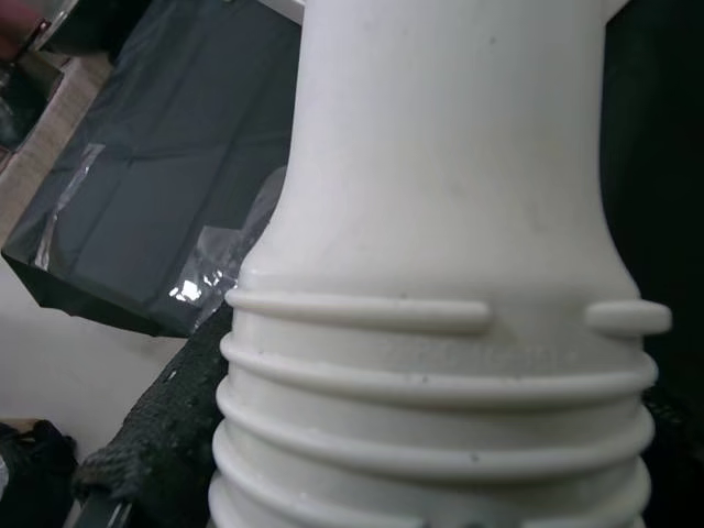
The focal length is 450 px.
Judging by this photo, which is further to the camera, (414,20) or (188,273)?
(188,273)

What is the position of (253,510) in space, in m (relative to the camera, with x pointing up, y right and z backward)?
(-0.032, -0.013, -0.058)

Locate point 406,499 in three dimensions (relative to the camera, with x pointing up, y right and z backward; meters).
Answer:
(-0.029, 0.006, -0.055)

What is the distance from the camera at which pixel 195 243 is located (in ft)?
0.987

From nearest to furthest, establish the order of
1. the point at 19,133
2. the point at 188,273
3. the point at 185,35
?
the point at 188,273 < the point at 185,35 < the point at 19,133

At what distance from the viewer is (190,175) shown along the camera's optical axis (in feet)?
1.150

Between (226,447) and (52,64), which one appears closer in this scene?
(226,447)

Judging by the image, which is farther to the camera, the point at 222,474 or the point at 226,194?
the point at 226,194

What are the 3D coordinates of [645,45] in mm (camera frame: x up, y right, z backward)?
(81, 107, -163)

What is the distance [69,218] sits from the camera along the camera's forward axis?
494 mm

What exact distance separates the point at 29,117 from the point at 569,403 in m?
1.317

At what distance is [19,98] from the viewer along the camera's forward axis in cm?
103.5

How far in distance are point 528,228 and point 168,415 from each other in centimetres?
5.6

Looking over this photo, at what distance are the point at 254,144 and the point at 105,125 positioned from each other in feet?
1.237

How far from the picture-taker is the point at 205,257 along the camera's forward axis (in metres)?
0.286

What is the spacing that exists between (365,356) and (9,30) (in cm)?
142.0

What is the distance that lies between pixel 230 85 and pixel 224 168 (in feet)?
0.340

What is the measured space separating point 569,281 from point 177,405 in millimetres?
57

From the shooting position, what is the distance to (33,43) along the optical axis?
43.07 inches

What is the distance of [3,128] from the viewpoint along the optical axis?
3.300 ft

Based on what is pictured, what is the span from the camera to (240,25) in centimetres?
42.4

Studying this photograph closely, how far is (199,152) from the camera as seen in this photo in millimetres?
358

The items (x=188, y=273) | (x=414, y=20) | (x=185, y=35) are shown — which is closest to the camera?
(x=414, y=20)
